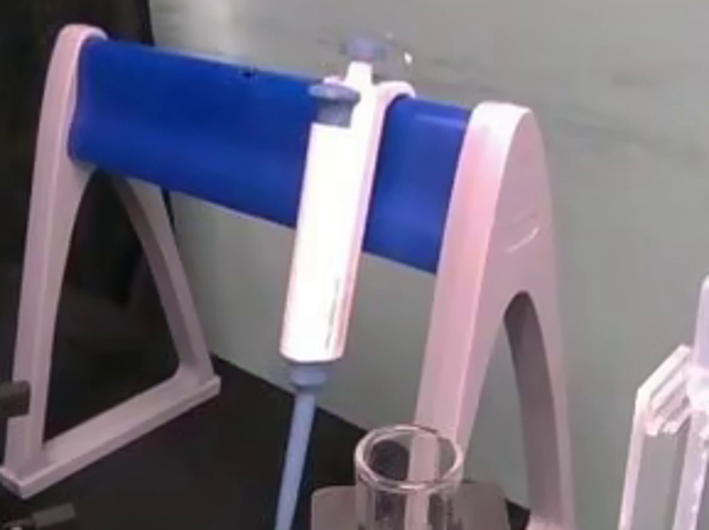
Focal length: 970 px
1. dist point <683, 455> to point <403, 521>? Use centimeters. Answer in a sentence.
In the real scene, point <683, 455> and point <403, 521> are separated by 26.0 centimeters, point to point.
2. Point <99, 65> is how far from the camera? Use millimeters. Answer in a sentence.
The z-distance from the camera to point <99, 65> is 527 millimeters.
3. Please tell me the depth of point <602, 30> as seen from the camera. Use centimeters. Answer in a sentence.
Seen from the camera, point <602, 30> lies at a depth of 77.1 centimeters.
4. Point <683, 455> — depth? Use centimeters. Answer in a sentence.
The camera is separated from point <683, 455> by 37.4 centimeters.
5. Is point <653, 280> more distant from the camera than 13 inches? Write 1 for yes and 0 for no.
1
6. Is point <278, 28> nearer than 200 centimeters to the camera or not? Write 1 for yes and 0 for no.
1
